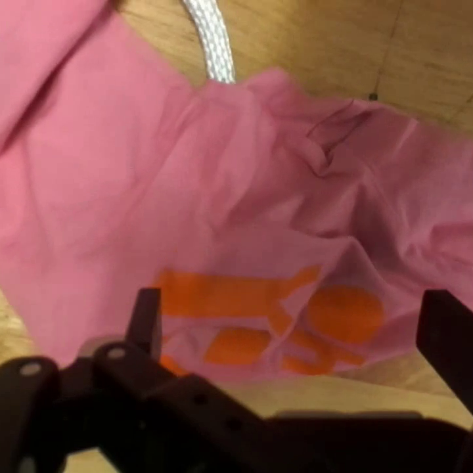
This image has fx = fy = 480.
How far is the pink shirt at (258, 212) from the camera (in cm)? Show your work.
Actual size ≈ 15.4 cm
Opposite edges: (242, 378), (272, 69)
Size in the image = √((272 - 242)² + (378 - 69)²) = 310 px
Distance from the camera = focal length · actual size / size in the image = 480 · 15.4 / 310 = 23.8 cm
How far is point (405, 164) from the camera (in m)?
0.239
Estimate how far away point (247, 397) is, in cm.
27.9
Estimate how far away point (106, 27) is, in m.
0.225
